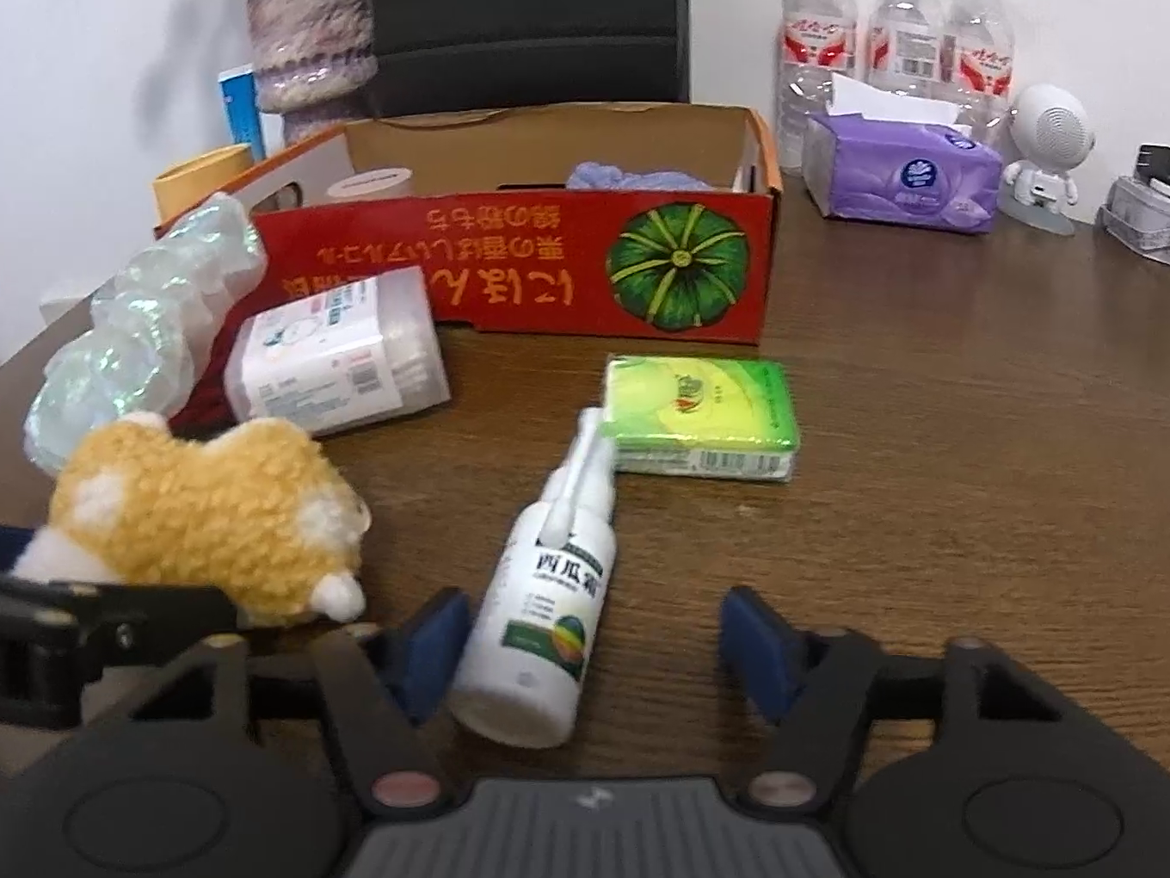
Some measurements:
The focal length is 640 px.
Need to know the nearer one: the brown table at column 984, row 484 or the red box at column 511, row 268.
The brown table
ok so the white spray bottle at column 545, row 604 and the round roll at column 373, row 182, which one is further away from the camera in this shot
The round roll
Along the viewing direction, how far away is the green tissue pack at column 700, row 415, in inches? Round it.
About 8 inches
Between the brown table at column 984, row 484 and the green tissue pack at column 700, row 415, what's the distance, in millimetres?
About 111 millimetres
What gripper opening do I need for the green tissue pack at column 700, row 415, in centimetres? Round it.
About 6 centimetres
